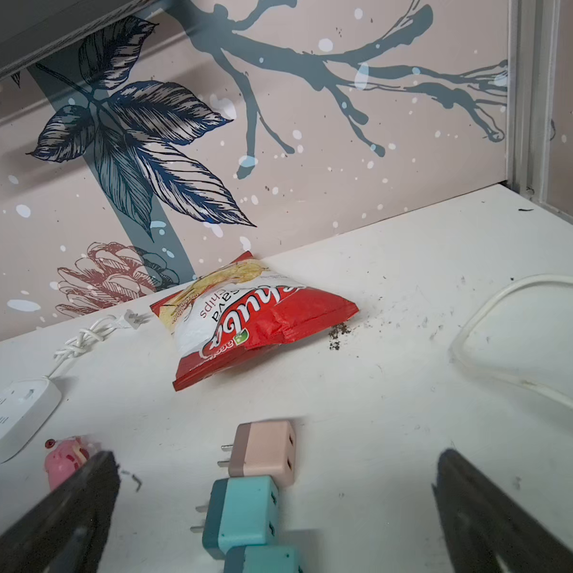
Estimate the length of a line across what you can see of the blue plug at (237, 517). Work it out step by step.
Physical size: about 4.9 cm
Edges: (205, 520), (277, 515)
Apparent size = sqrt((277 - 205)^2 + (520 - 515)^2) = 72 px
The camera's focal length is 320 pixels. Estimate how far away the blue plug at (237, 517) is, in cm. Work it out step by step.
Depth = focal length * physical size / apparent size = 320 * 4.9 / 72 = 21.8 cm
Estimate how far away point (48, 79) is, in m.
0.473
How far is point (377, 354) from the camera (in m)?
0.314
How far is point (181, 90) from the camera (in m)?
0.477
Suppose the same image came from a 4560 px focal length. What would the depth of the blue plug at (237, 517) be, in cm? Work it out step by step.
Depth = focal length * physical size / apparent size = 4560 * 4.9 / 72 = 310.3 cm
